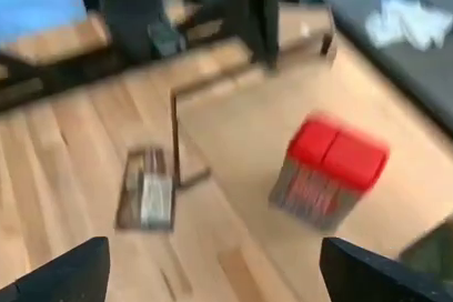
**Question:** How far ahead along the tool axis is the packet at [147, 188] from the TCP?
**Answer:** 38 centimeters in the pointing direction.

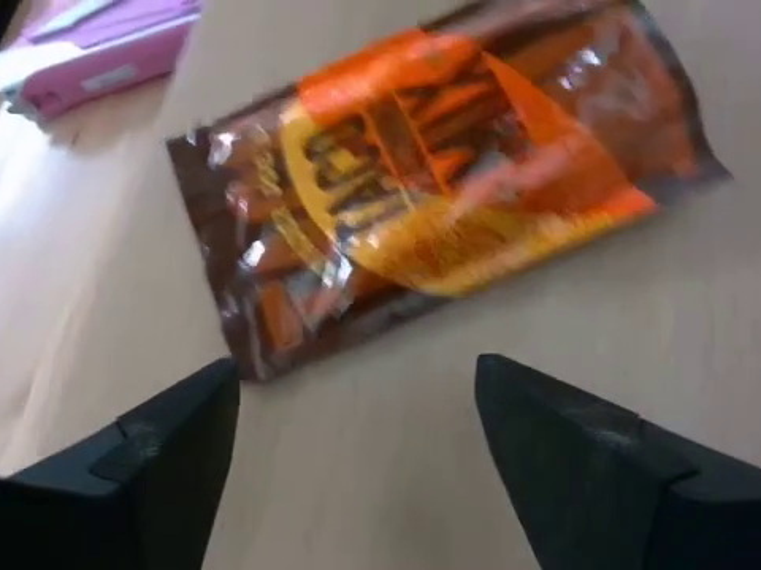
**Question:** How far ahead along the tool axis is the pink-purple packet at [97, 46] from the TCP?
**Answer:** 26 centimeters in the pointing direction.

